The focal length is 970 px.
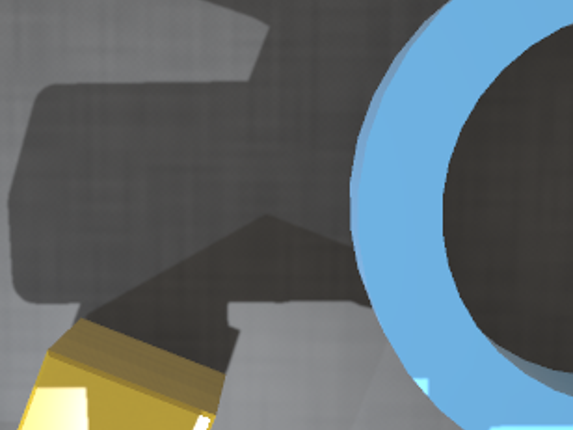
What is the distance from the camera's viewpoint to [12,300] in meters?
0.211

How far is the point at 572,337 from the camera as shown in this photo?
211 millimetres

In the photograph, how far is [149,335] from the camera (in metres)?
0.211

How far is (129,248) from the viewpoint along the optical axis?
210 mm

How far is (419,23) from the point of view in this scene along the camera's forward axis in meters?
0.205

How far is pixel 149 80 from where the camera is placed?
0.676 feet

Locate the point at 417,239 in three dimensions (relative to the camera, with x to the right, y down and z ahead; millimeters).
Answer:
(25, 5, 185)

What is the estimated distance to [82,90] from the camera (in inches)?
8.12

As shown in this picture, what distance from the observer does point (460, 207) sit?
20.9 cm

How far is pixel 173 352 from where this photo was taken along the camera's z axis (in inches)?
8.34
